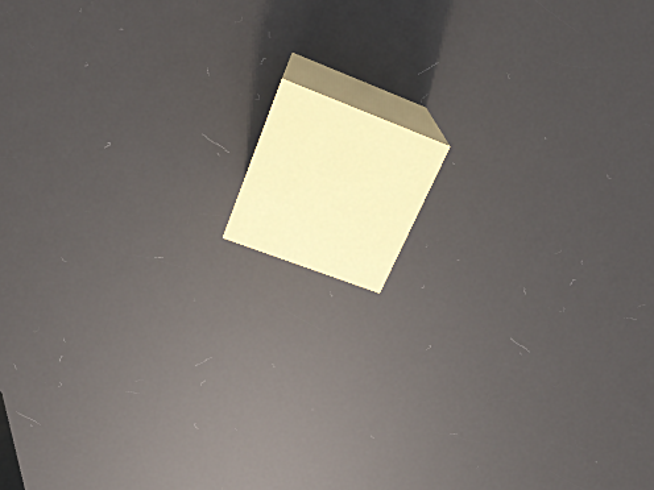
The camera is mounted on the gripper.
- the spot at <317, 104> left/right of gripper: Left
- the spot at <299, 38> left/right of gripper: Left
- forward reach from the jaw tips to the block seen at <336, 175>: 13 centimetres
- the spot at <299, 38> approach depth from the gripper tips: 19 centimetres
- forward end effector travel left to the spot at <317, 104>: 13 centimetres
